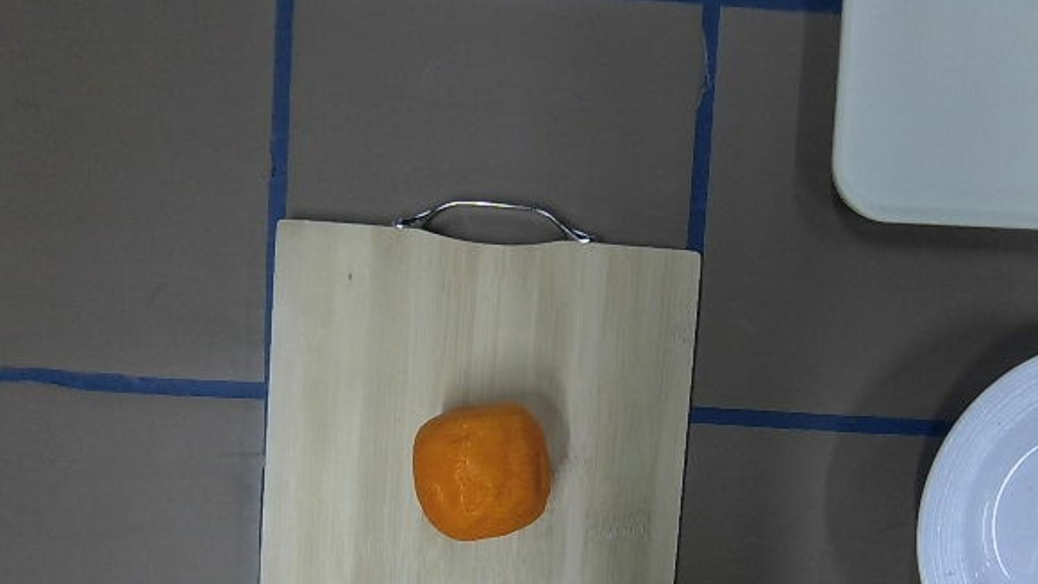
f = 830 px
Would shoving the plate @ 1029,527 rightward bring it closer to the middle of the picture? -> no
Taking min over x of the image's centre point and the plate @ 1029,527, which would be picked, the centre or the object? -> the centre
